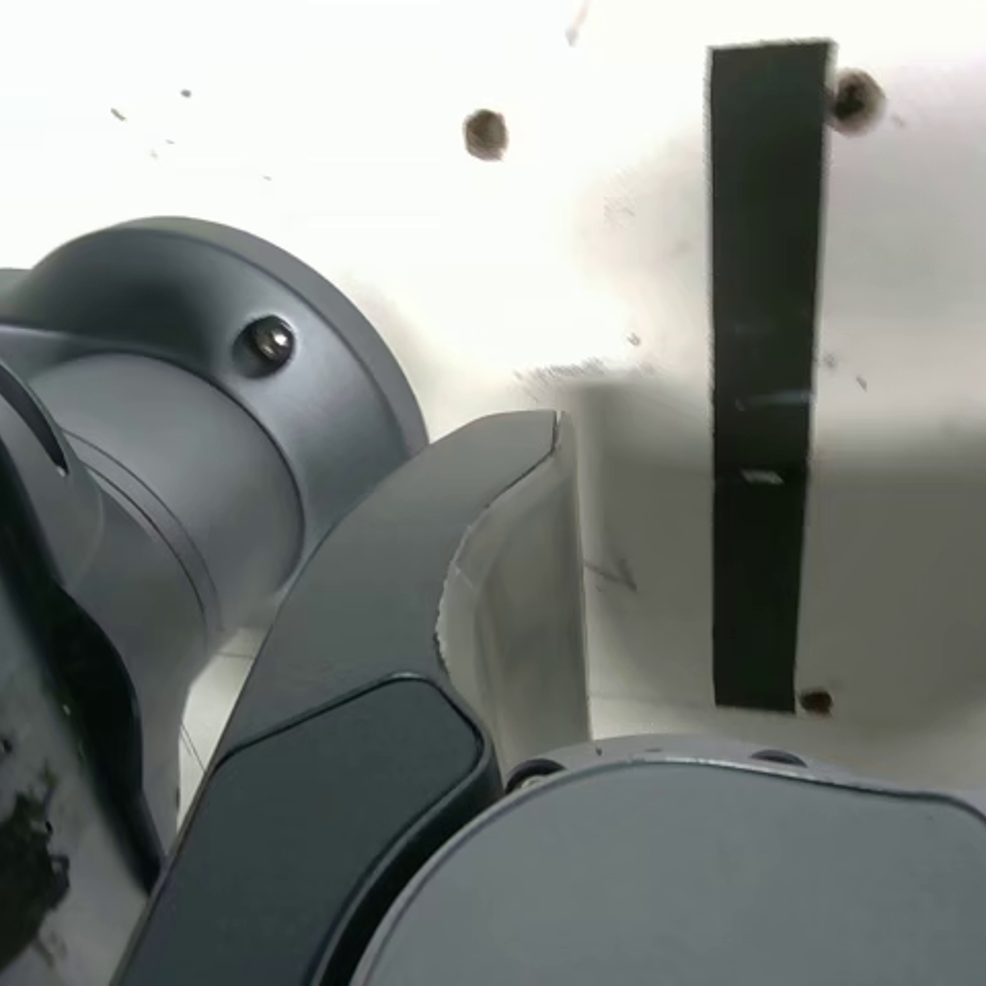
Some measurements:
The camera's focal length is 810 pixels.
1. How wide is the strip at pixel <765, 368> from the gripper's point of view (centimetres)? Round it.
Just about 2 centimetres.
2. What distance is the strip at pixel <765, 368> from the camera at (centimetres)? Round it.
Maybe 16 centimetres.
